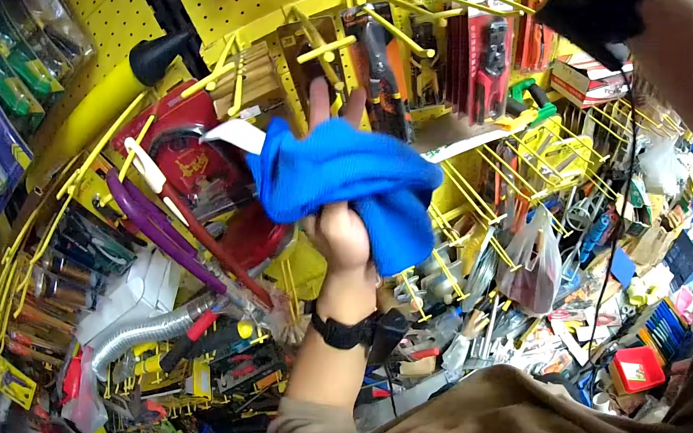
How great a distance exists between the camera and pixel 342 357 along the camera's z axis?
0.319 m

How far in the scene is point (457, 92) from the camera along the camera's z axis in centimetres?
48.7

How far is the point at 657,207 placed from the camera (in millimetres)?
857

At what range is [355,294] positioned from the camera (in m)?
0.296

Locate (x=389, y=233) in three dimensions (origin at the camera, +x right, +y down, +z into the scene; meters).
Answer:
(0.036, 0.014, 0.258)

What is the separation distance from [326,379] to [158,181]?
30.3cm

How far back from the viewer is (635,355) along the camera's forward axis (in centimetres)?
79.8

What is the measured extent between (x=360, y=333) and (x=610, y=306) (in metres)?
1.885

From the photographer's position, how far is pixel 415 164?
25.2 cm

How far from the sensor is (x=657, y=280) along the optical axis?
118.6cm

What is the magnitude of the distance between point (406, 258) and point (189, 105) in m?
0.350

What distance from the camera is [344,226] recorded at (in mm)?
242

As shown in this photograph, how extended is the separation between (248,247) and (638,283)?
2023 millimetres

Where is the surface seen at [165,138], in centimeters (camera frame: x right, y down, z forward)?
(-27.4, -11.7, 39.2)

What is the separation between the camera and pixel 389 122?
0.525 meters

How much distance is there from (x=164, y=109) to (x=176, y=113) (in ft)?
0.072

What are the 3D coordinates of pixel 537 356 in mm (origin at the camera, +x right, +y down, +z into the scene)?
(919, 699, 1191)
